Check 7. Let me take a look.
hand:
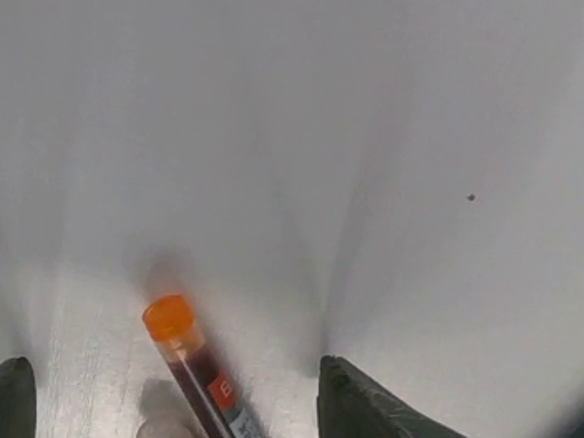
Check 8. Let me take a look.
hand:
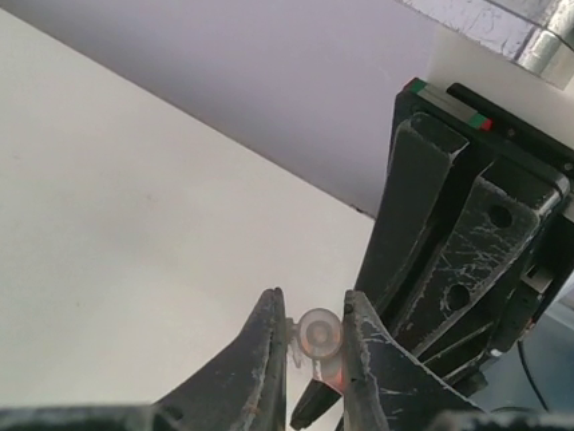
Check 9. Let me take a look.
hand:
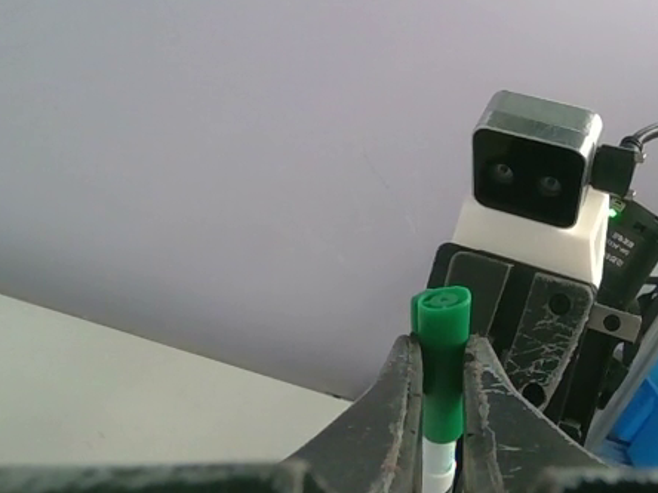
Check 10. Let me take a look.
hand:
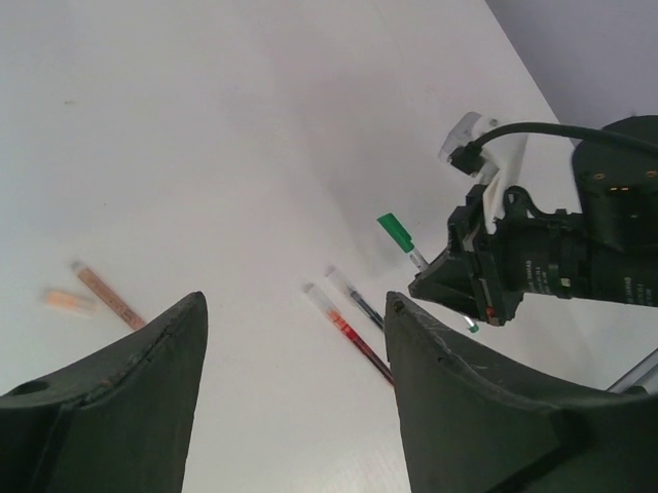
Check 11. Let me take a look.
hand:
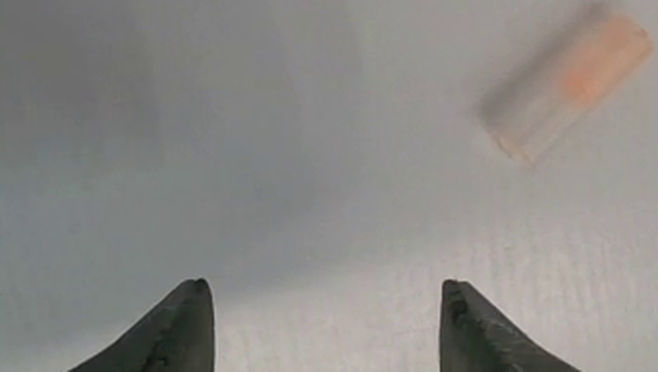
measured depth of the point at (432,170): 18.6 centimetres
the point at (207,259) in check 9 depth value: 85.0 centimetres
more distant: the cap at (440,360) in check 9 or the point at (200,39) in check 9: The point at (200,39) in check 9
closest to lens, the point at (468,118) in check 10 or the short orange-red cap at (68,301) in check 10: The point at (468,118) in check 10
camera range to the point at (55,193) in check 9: 83.8 centimetres
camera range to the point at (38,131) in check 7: 12.7 centimetres
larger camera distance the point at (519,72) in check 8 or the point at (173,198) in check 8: The point at (173,198) in check 8
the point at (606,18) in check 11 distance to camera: 18.9 centimetres
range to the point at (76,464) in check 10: 5.9 centimetres
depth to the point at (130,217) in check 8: 64.5 centimetres
